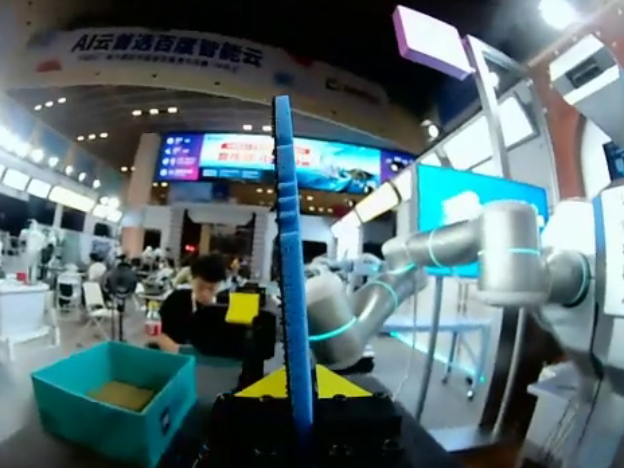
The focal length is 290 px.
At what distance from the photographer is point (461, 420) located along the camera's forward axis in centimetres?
171.7

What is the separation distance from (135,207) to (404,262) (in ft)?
22.518

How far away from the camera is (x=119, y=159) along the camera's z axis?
19.456 ft

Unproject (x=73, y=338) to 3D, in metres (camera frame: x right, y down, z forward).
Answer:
(-2.834, 1.163, 2.315)

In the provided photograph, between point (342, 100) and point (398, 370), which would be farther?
point (342, 100)

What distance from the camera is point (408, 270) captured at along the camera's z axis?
71.6 centimetres

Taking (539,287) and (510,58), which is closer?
(539,287)

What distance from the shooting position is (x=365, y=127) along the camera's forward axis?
18.226 ft

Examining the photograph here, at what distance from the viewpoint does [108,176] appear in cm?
582.1

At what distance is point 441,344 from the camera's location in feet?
10.706

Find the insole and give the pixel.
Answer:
(288, 223)

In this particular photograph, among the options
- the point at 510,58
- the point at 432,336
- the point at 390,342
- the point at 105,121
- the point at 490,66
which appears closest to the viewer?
the point at 432,336

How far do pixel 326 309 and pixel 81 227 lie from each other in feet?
22.382

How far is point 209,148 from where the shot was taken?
6588mm

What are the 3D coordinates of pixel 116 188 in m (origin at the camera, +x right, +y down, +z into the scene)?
(-4.889, -1.244, 5.888)

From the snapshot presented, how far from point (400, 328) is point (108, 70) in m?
6.598

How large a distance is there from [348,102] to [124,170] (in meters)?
5.624

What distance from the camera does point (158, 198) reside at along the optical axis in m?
6.236
